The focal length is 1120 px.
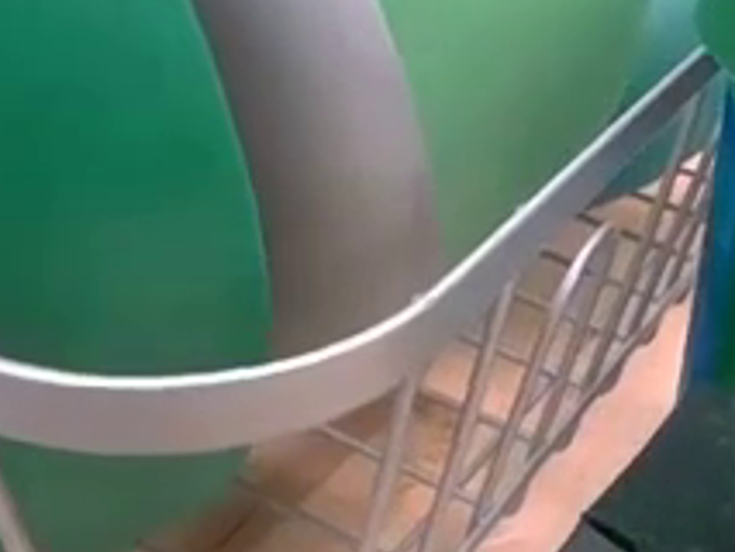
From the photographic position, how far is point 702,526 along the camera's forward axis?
7.1 cm

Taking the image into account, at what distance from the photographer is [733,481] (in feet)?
0.255

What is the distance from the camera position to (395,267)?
0.592ft

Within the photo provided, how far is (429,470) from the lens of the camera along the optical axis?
31.9 cm

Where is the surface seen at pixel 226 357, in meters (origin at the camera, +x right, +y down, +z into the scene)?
(-0.020, 0.012, 0.175)

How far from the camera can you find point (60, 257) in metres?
0.160

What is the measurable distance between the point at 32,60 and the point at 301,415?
0.177ft

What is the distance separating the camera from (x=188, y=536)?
1.012 feet

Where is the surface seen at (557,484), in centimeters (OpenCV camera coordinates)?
(5.5, 6.0, 32.0)

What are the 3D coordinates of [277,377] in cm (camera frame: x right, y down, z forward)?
(-1.0, 1.3, 14.6)

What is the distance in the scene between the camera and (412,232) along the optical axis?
0.588ft

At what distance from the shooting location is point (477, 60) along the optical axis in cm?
23.7

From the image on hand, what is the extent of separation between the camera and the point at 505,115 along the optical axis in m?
0.241
